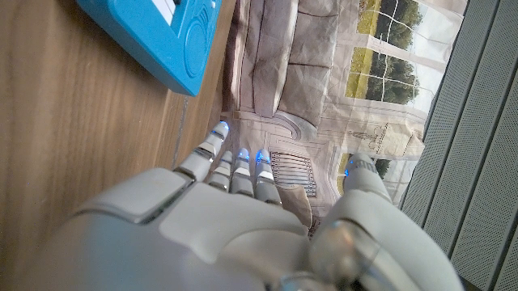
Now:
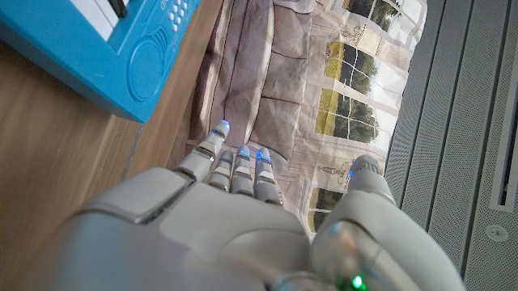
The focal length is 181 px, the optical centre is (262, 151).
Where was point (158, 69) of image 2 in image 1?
[202, 46]
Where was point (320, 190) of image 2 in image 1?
[349, 155]
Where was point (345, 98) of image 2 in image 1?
[380, 56]
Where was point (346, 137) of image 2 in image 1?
[380, 99]
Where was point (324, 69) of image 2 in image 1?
[357, 25]
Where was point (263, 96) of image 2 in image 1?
[290, 63]
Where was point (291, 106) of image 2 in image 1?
[320, 70]
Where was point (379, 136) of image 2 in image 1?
[419, 95]
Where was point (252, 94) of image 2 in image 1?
[279, 62]
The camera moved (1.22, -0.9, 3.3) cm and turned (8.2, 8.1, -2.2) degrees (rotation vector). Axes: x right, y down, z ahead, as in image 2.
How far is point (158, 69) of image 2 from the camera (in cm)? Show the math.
Match in image 1: (202, 46)
Lens distortion: small, but non-square pixels can throw off triangulation
Depth: about 20.9 cm
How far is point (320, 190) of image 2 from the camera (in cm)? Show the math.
Match in image 1: (349, 155)
Lens distortion: small
Corrected for the turn = (349, 155) rotated by (-8.2, -8.1, 2.2) degrees = (320, 183)
Parallax in y = 183 - 190 = -7 px, too small to triangulate
Depth: about 68.5 cm
